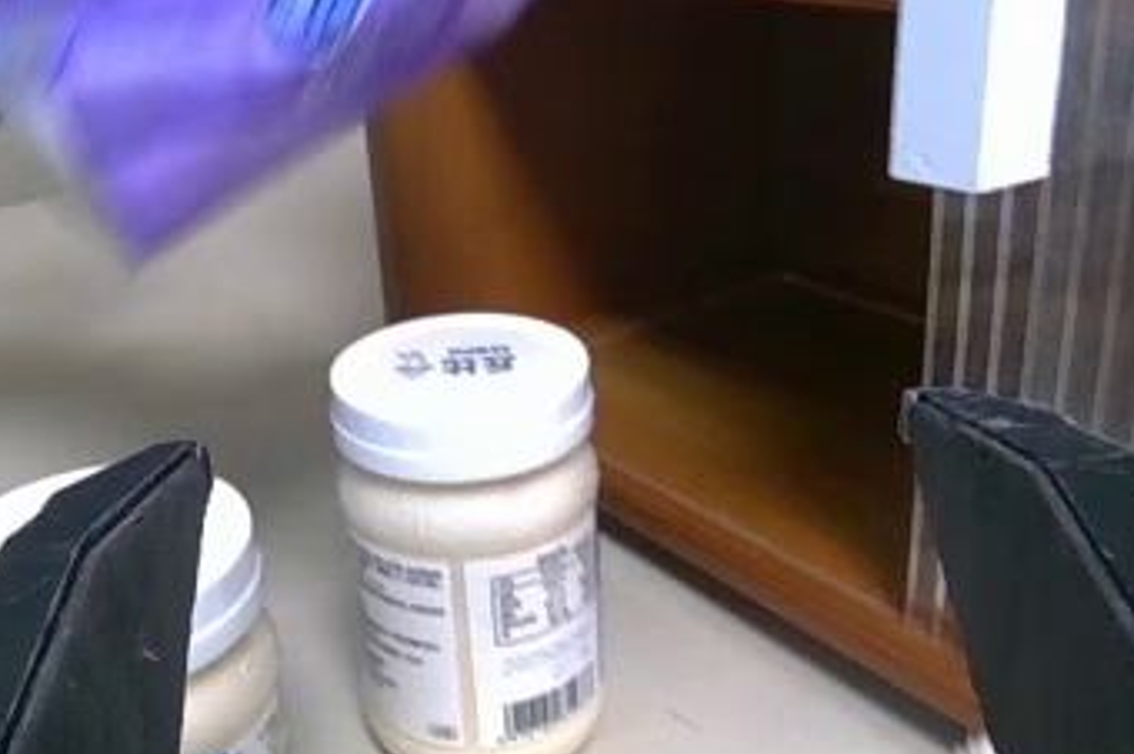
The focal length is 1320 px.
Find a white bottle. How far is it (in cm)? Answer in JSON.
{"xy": [465, 415], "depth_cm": 24.6}
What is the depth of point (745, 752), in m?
0.28
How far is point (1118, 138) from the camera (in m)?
0.21
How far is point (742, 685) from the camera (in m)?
0.30
